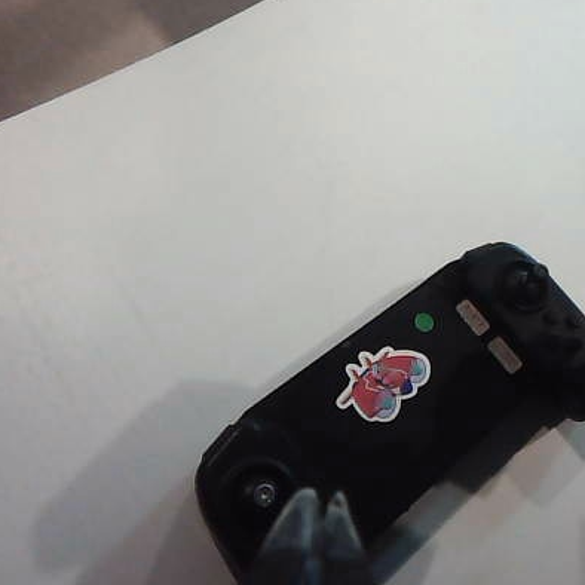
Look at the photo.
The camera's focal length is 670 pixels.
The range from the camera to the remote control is 0.32 meters.
